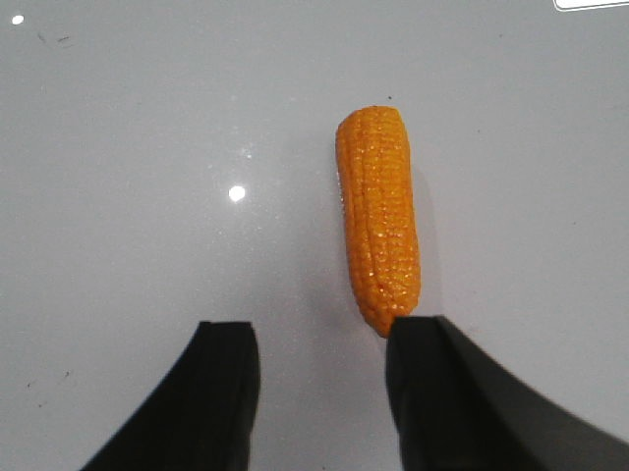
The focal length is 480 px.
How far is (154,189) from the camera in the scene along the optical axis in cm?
33.0

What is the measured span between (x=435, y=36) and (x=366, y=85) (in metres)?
0.07

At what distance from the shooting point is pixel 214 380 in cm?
9.1

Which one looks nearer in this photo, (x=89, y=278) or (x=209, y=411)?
(x=209, y=411)

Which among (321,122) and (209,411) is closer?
(209,411)

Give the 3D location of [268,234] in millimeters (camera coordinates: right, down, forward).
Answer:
(-27, 6, 305)

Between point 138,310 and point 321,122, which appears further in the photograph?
point 321,122

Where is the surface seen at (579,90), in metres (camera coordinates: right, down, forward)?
(0.177, -0.088, 0.323)

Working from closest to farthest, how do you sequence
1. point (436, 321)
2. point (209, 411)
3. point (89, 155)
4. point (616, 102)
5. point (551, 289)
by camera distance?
point (209, 411) → point (436, 321) → point (551, 289) → point (616, 102) → point (89, 155)

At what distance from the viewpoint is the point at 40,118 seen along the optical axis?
37.1cm

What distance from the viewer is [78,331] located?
0.957 feet

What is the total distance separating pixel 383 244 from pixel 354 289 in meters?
0.03

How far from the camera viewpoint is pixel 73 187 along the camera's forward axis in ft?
1.11

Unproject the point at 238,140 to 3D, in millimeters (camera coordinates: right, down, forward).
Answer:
(-51, -59, 339)

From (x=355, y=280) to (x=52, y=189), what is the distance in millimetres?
227

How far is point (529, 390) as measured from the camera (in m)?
0.08

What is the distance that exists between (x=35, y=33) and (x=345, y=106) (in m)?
0.28

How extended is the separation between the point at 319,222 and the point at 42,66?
27.3 cm

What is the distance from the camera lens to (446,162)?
12.25 inches

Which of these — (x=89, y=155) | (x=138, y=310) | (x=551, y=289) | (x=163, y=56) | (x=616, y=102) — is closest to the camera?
(x=551, y=289)

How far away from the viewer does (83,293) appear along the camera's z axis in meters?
0.30

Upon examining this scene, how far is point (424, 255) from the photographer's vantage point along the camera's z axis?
28.6cm
